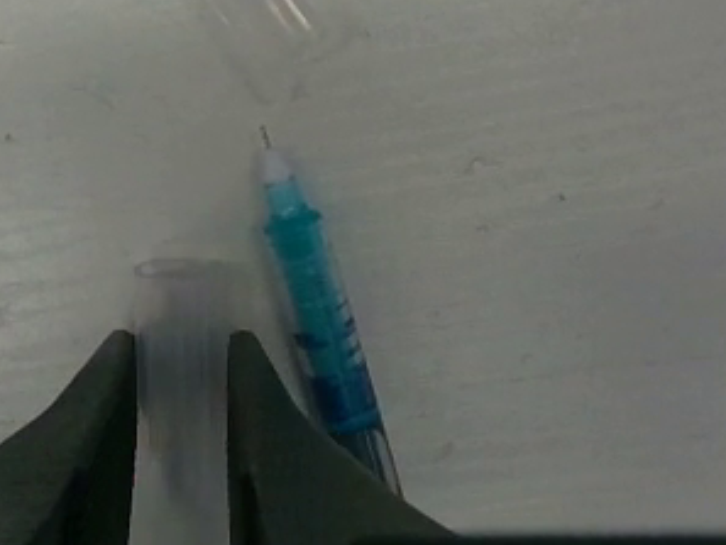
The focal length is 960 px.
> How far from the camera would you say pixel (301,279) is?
about 14.3 centimetres
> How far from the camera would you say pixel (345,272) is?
about 15.0 centimetres
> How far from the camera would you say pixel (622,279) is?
about 15.7 centimetres
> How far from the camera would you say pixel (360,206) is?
about 14.8 centimetres
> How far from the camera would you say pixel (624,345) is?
about 16.0 centimetres
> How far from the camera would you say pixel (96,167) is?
about 14.0 centimetres
